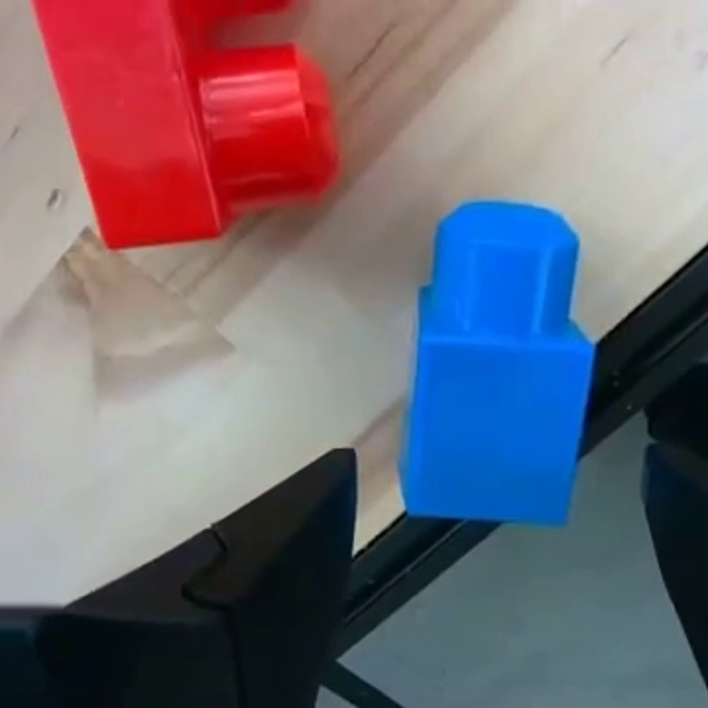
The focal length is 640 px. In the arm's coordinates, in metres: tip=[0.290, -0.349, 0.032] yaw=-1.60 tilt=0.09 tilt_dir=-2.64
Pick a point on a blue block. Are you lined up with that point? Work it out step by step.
Blue block: pixel (502, 380)
Going straight down, the gripper lands at: (498, 453)
Offset right in the image: about 0.001 m
Offset up in the image: about 0.014 m
Image right, in the arm's axes = (cos(yaw), sin(yaw)) = (cos(-1.60), sin(-1.60)) = (-0.029, -1.000)
Image up, in the arm's axes = (-sin(yaw), cos(yaw)) = (1.000, -0.029)
Move = offset right * image right + offset up * image up = 0.001 * (-0.029, -1.000) + 0.014 * (1.000, -0.029) = (0.014, -0.001) m
Goal = tip + move = (0.290, -0.349) + (0.014, -0.001) = (0.304, -0.350) m
Distance to move = sqrt(0.014^2 + (-0.001)^2) = 0.014 m
Lined up (within 0.02 m)? 0.014 < 0.02, so yes
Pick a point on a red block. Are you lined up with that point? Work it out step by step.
Red block: pixel (199, 118)
Going straight down, the gripper lands at: (498, 453)
Offset right in the image: about -0.047 m
Offset up in the image: about 0.057 m
Image right, in the arm's axes = (cos(yaw), sin(yaw)) = (cos(-1.60), sin(-1.60)) = (-0.029, -1.000)
Image up, in the arm's axes = (-sin(yaw), cos(yaw)) = (1.000, -0.029)
Move = offset right * image right + offset up * image up = -0.047 * (-0.029, -1.000) + 0.057 * (1.000, -0.029) = (0.058, 0.045) m
Goal = tip + move = (0.290, -0.349) + (0.058, 0.045) = (0.348, -0.304) m
Distance to move = sqrt(0.058^2 + 0.045^2) = 0.073 m
Lined up (within 0.02 m)? 0.073 >= 0.02, so no
